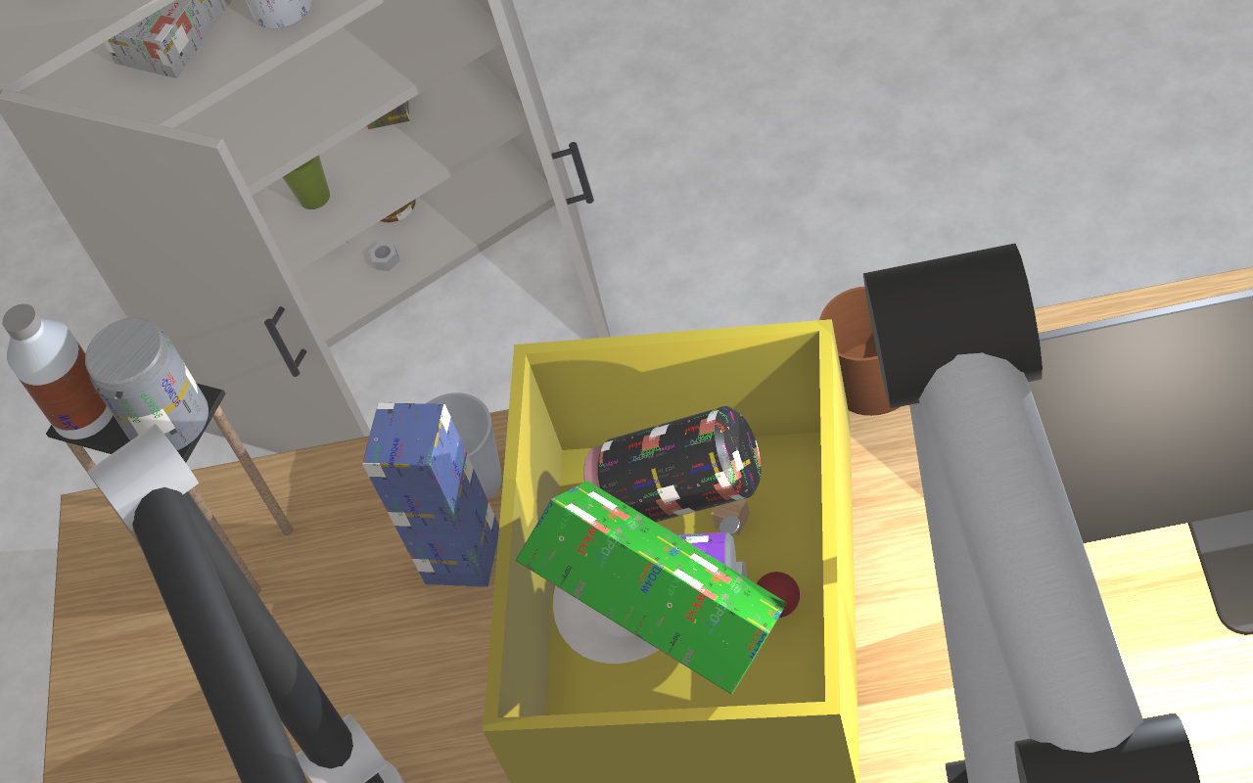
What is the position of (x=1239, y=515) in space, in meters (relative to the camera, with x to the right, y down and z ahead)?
(0.561, 0.113, 1.983)

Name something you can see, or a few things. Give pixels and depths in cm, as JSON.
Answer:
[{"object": "bottle", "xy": [54, 373], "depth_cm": 190.2}, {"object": "box", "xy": [432, 493], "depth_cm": 196.3}]

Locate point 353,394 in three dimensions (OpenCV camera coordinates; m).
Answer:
(-0.397, 0.005, 3.158)

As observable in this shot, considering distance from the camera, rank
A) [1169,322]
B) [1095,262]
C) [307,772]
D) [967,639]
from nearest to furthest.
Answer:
[967,639] → [1169,322] → [307,772] → [1095,262]

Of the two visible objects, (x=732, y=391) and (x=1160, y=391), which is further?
(x=732, y=391)

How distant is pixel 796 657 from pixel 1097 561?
291 millimetres

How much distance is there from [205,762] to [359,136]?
52.96 inches

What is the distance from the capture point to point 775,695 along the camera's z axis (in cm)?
197.3

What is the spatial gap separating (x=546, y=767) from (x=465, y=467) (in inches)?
12.01

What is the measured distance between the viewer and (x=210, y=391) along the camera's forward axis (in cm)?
198.3

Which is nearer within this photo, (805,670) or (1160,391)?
(1160,391)

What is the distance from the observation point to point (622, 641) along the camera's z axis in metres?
1.983

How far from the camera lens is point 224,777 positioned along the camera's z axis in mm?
2033

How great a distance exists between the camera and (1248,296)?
5.421ft

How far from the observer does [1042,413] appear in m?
1.745

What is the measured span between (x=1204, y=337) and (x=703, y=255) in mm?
1545

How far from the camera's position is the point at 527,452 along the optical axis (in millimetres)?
2011

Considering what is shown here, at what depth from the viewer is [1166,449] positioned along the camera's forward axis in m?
1.811
